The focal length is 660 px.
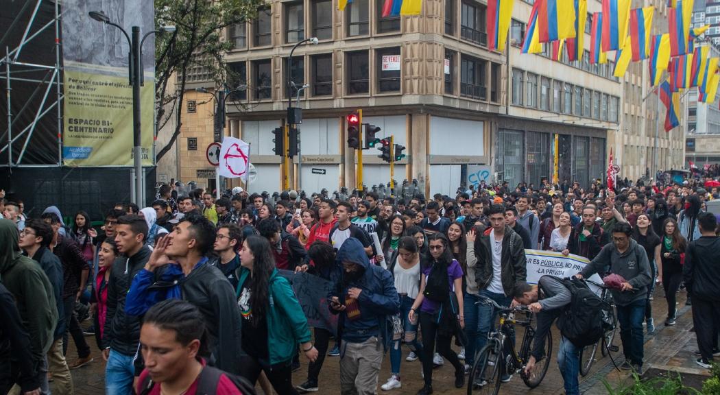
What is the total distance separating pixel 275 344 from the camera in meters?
4.95

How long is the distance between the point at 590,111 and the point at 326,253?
4950cm

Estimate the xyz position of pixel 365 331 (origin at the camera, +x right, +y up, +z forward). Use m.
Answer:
(0.05, -1.14, 5.64)

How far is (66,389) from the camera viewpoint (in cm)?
602

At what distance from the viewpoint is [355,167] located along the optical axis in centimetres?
3491

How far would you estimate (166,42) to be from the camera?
22078 mm

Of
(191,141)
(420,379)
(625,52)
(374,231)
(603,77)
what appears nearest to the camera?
(420,379)

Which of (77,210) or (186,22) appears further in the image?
(186,22)

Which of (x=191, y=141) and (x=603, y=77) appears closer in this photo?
(x=191, y=141)

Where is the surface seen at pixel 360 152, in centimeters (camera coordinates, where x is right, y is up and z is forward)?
(1, 114, 1683)

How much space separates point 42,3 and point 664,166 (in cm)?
7444

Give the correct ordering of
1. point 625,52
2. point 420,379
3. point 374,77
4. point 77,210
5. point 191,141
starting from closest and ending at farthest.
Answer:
point 420,379 → point 77,210 → point 625,52 → point 374,77 → point 191,141

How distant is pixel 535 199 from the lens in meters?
16.1

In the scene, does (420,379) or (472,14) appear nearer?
(420,379)

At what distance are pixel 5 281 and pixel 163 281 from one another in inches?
51.6

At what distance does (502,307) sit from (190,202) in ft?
18.7

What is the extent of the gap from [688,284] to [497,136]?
3197 cm

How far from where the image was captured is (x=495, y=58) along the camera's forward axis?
3772 centimetres

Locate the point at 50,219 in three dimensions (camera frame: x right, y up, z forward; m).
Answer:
(-4.00, -0.29, 8.57)

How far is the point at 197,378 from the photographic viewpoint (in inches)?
111

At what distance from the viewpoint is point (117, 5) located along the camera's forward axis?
15.9m

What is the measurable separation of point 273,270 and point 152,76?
13.5m

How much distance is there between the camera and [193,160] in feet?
133
